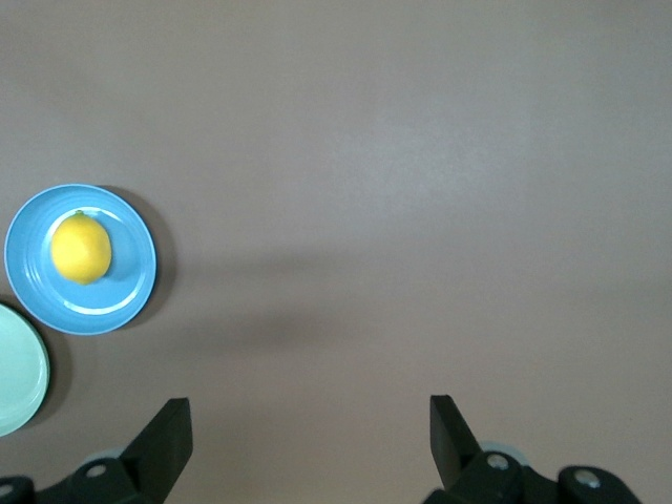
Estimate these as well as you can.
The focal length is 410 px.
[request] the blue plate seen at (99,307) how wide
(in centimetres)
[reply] 19.5
